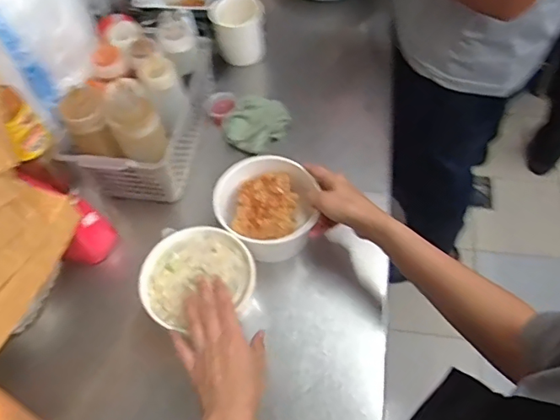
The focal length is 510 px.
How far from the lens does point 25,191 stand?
554 millimetres

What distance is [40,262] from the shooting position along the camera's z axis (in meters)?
0.578

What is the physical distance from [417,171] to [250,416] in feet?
2.803

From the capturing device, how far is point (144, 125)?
65.3 cm

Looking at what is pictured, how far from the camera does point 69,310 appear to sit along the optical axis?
2.404ft

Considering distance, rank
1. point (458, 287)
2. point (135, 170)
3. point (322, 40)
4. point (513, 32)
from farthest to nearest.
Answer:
point (322, 40) → point (513, 32) → point (135, 170) → point (458, 287)

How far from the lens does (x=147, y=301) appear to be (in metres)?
0.608

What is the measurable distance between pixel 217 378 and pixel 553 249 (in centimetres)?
156.2

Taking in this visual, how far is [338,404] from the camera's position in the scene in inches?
23.86

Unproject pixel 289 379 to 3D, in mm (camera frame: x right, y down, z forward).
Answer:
(12, 208, 625)

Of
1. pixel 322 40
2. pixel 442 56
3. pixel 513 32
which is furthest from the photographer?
pixel 322 40

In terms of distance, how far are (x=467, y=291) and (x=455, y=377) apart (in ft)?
0.509

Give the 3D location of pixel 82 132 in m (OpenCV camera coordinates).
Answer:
(-0.260, -0.101, 0.675)

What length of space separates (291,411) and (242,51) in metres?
0.601

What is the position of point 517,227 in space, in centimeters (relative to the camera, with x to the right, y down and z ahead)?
(82.0, 6.0, 173.3)

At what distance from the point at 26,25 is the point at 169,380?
0.491 meters

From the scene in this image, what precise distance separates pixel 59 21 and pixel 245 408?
1.899 feet

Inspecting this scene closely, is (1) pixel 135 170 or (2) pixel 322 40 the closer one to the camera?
(1) pixel 135 170

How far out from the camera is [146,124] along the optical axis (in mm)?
653

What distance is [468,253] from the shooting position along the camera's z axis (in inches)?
64.75

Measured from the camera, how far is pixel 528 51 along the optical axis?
820 mm

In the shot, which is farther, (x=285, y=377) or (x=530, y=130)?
(x=530, y=130)

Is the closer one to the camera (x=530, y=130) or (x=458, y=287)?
(x=458, y=287)
